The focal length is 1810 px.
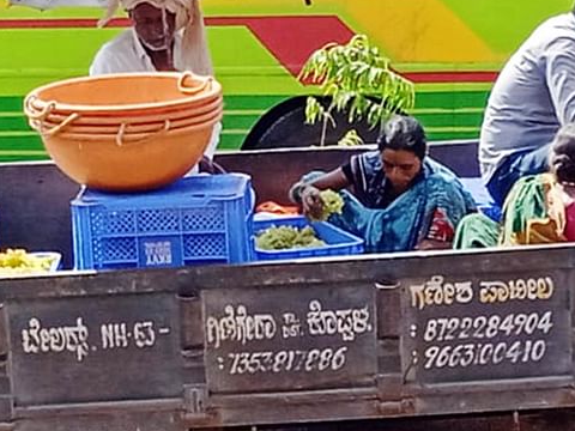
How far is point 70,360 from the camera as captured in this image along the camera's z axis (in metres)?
4.93

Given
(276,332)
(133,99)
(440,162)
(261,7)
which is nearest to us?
(276,332)

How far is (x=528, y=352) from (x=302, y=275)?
0.66 m

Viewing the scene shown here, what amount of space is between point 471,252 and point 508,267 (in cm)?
11

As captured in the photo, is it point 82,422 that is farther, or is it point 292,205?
point 292,205

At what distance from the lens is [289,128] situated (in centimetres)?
1098

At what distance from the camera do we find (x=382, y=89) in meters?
9.84

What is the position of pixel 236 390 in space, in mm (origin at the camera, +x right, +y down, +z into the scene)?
(-138, 478, 4954)

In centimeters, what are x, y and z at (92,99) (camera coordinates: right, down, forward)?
(-62, -37, 581)

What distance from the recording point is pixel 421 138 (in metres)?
5.76

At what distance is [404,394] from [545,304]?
1.51ft

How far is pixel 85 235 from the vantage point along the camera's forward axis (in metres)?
5.09

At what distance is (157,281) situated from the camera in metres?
4.90

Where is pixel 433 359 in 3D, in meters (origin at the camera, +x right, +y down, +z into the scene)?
(0.40, 0.39, 4.94)

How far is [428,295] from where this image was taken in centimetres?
492

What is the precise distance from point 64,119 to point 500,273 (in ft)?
4.26

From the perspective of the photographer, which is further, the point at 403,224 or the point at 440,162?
the point at 440,162

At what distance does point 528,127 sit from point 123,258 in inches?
70.6

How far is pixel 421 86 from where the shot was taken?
1091 cm

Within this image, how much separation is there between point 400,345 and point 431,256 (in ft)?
0.85

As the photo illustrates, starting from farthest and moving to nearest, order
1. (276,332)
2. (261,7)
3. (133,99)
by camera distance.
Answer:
(261,7), (133,99), (276,332)

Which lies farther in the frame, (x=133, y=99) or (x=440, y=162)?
(x=440, y=162)

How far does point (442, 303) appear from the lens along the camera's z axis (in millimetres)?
4917
